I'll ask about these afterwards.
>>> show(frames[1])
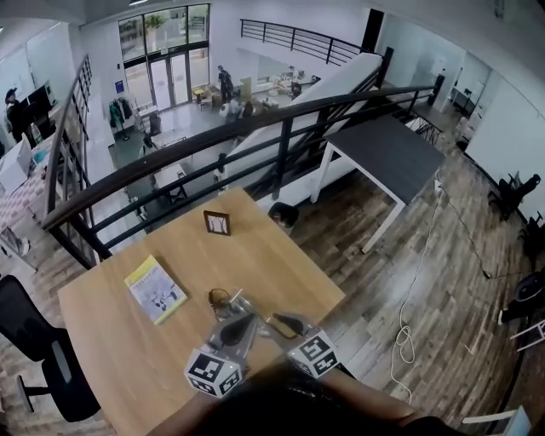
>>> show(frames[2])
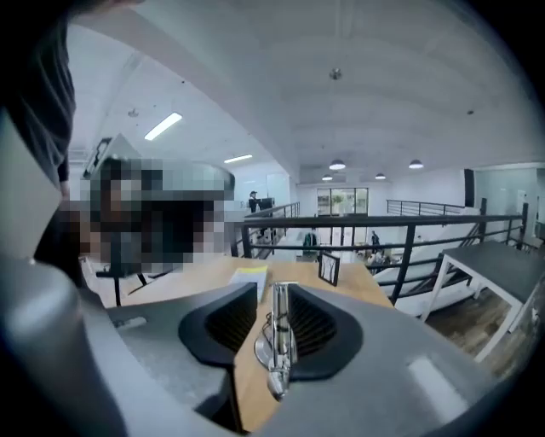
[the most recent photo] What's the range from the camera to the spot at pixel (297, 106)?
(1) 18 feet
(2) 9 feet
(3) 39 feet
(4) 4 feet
2
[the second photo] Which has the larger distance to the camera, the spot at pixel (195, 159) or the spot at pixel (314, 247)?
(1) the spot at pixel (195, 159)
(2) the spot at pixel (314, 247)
1
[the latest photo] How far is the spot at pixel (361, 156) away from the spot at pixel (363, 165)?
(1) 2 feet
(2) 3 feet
1
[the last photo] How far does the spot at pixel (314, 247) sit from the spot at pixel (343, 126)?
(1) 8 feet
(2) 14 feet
2
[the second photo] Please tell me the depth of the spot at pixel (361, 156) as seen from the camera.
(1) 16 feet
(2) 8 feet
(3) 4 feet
1
